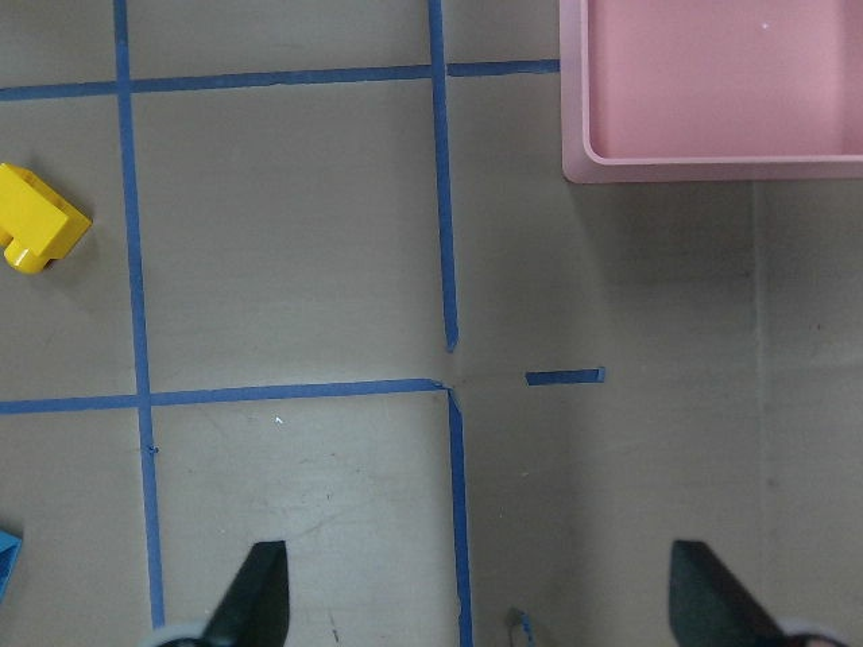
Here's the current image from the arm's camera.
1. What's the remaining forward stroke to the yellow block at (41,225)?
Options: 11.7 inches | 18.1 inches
11.7 inches
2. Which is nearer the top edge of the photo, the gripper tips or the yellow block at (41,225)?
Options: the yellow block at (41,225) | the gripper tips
the yellow block at (41,225)
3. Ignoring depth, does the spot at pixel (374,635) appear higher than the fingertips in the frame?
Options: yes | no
no
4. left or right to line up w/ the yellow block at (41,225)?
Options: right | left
left
